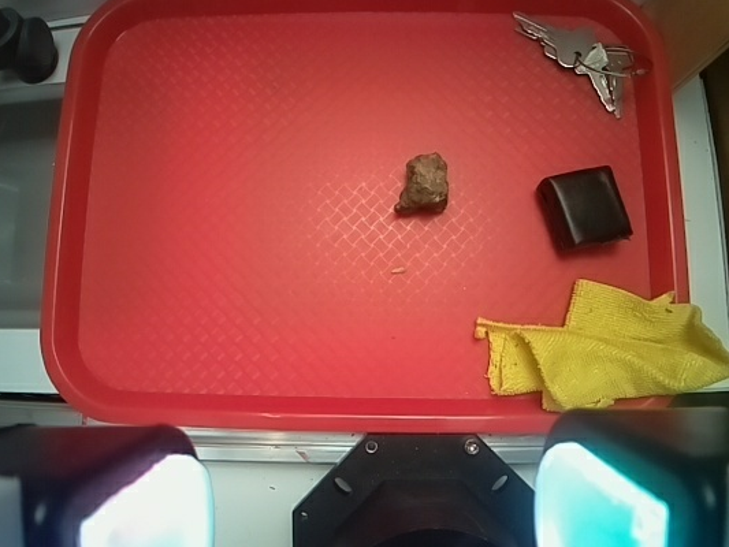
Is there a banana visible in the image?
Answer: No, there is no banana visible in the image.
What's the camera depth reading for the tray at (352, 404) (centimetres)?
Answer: 28.3 cm.
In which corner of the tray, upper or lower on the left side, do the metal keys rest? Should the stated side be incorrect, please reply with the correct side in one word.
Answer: Right
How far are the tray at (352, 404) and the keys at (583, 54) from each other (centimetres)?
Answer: 28.9 cm.
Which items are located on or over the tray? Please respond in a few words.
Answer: Keys, a brown lump, a dark block, a cloth and a tiny fragment
